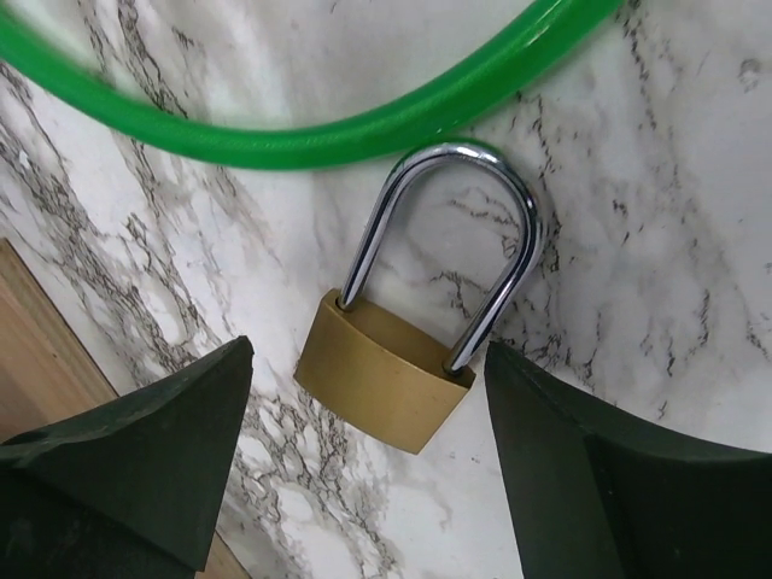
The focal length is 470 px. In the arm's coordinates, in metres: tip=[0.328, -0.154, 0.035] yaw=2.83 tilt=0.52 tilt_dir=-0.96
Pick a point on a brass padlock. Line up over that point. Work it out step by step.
Brass padlock: at (370, 367)
Going straight down, the gripper lands at: (378, 342)
Error right in the image ~ -0.002 m
Error up in the image ~ -0.009 m
Image right, in the arm's axes = (cos(yaw), sin(yaw)) = (cos(2.83), sin(2.83)) = (-0.952, 0.307)
Image up, in the arm's axes = (-sin(yaw), cos(yaw)) = (-0.307, -0.952)
Move = error right * image right + error up * image up = -0.002 * (-0.952, 0.307) + (-0.009) * (-0.307, -0.952) = (0.005, 0.008) m
Goal = tip + move = (0.328, -0.154) + (0.005, 0.008) = (0.333, -0.146) m
Distance to move = sqrt(0.005**2 + 0.008**2) = 0.009 m
Lined up to begin with (within 0.02 m)? 0.009 < 0.02, so yes
